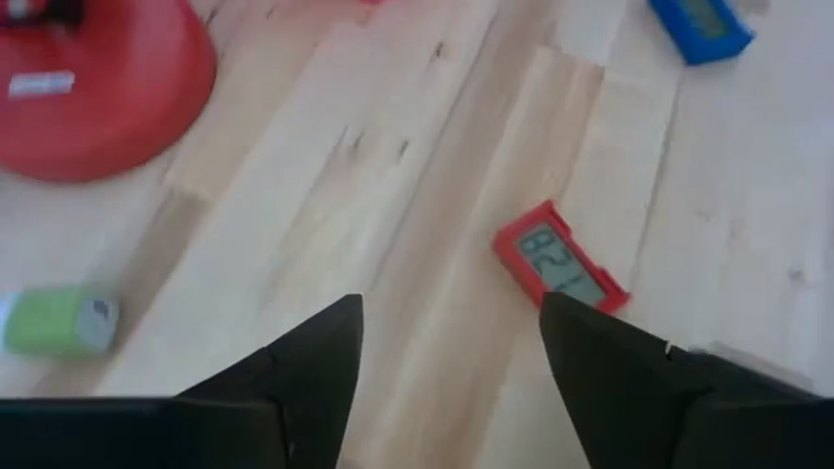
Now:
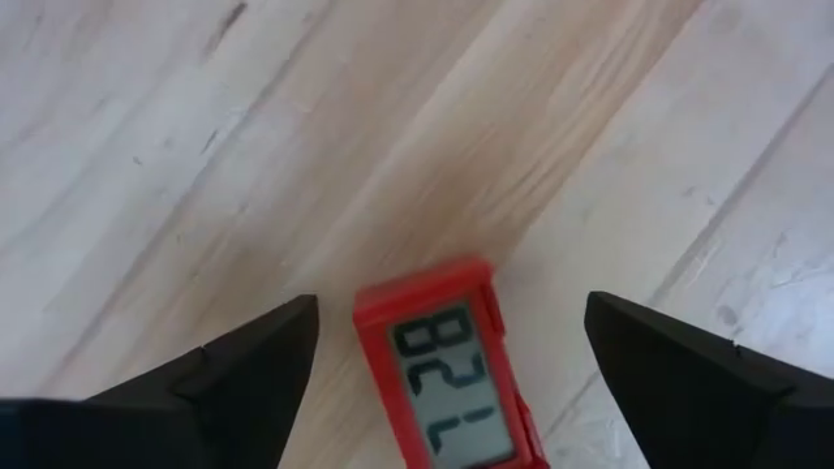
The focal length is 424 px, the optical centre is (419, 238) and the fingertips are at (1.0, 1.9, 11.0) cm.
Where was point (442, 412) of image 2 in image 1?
[557, 281]
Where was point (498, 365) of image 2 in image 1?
[576, 251]
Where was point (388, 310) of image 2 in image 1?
[512, 235]
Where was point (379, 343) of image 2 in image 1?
[513, 251]
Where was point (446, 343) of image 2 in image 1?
[544, 245]
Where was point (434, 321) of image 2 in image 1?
[534, 236]
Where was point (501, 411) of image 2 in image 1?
[589, 275]
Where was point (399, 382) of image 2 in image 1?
[529, 270]
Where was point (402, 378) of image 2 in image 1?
[531, 266]
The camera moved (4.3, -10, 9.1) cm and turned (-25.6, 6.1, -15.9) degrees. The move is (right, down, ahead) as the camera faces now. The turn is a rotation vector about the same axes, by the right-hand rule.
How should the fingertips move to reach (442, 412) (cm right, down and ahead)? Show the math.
Same point in image 1: (557, 281)
Lens distortion: small
Corrected for the turn = (557, 281) rotated by (25.6, -6.1, 15.9) degrees = (522, 121)
Parallax in y = 121 - 412 = -291 px
Pixels from centre = 121 - 238 = -117 px
Depth = (focal length * move down - pixels from centre * move ahead) / parallax = (424 * (-10) - (-117) * 9.1) / (-291) = (-4240 - (-1064.7)) / (-291) = -3175.3 / (-291) = 10.9 cm
Right of the camera = (x - centre x) * depth / focal length = (442 - 419) * 10.9 / 424 = 0.6 cm
Down from the camera = (y - centre y) * depth / focal length = (412 - 238) * 10.9 / 424 = 4.5 cm
Offset = (right, down, depth) - fingertips = (0.6, 4.5, 10.9) - (1.0, 1.9, 11.0) = (-0.4, 2.6, -0.1) cm
Between the fingers? no
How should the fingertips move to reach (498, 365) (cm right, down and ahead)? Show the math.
Same point in image 1: (576, 251)
Lens distortion: small
Corrected for the turn = (576, 251) rotated by (25.6, -6.1, 15.9) degrees = (552, 96)
Parallax in y = 96 - 365 = -269 px
Pixels from centre = 96 - 238 = -142 px
Depth = (focal length * move down - pixels from centre * move ahead) / parallax = (424 * (-10) - (-142) * 9.1) / (-269) = (-4240 - (-1292.2)) / (-269) = -2947.8 / (-269) = 11.0 cm
Right of the camera = (x - centre x) * depth / focal length = (498 - 419) * 11.0 / 424 = 2.0 cm
Down from the camera = (y - centre y) * depth / focal length = (365 - 238) * 11.0 / 424 = 3.3 cm
Offset = (right, down, depth) - fingertips = (2.0, 3.3, 11.0) - (1.0, 1.9, 11.0) = (1.0, 1.4, 0.0) cm
Between the fingers? maybe
